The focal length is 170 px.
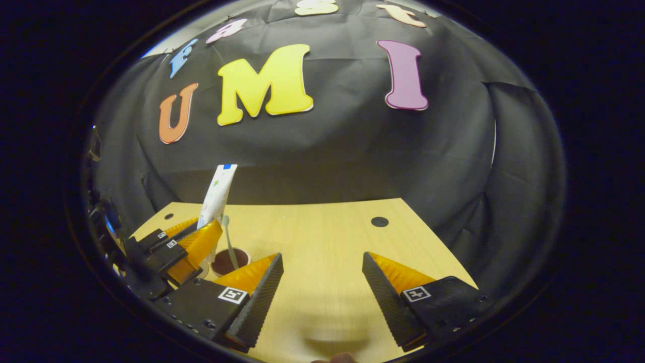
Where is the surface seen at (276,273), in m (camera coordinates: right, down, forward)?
(-0.040, 0.090, 0.114)

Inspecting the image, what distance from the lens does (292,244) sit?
0.375 m

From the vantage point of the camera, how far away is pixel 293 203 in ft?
1.899

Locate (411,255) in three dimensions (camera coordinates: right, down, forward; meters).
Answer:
(0.206, 0.191, 0.294)

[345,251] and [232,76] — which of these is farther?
[232,76]

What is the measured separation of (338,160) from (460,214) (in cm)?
60.8

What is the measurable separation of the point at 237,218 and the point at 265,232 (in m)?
0.146

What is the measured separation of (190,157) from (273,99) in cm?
43.9

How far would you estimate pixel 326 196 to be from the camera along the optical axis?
1.846 ft

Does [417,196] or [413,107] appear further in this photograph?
[417,196]

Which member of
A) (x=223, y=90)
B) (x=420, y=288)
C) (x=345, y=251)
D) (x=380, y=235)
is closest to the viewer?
(x=420, y=288)

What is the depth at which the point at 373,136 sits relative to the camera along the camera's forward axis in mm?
456

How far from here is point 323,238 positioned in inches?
15.40

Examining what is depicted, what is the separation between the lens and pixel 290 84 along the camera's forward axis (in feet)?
1.348

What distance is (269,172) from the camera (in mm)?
523

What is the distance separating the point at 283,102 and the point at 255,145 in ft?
0.601

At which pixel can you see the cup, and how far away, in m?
(226, 263), 0.225 m

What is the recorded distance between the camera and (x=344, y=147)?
48.0cm
